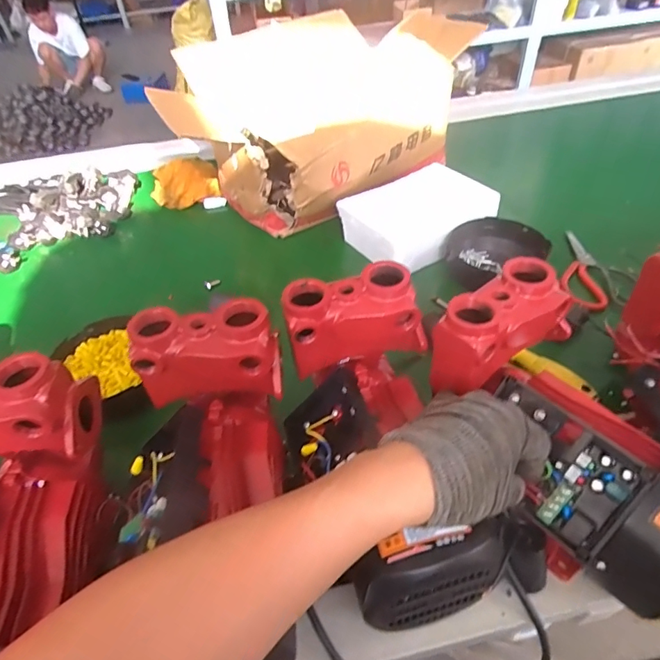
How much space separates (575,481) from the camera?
0.35 meters

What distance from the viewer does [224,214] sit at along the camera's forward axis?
36.39 inches

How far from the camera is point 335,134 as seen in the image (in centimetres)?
68.1

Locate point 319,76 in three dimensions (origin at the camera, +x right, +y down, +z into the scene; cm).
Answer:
(-2.0, -50.7, 91.2)

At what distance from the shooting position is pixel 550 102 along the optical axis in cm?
127.0

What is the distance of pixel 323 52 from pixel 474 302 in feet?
2.60

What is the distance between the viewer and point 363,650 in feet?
1.25

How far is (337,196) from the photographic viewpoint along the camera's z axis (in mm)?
749

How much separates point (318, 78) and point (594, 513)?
2.892ft

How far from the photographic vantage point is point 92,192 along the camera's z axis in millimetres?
866

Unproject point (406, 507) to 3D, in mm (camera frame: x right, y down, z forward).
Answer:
(45, 105, 269)

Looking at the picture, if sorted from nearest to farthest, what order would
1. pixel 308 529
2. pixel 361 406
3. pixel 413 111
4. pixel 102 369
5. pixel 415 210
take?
pixel 308 529
pixel 361 406
pixel 102 369
pixel 415 210
pixel 413 111

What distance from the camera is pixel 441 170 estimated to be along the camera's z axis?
80.7cm

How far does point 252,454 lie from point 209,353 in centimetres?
9.6

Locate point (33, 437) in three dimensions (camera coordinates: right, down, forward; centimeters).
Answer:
(-22.6, 8.2, 34.8)

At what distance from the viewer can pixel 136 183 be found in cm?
92.4

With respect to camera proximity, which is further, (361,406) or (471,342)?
(361,406)

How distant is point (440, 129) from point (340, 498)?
0.79 metres

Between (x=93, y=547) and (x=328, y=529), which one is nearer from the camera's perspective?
(x=328, y=529)

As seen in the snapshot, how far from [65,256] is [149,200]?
19.7 centimetres

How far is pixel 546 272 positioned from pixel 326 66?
0.74m

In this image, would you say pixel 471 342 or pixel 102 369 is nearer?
pixel 471 342

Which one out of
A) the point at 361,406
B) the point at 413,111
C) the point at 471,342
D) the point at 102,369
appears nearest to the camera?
the point at 471,342
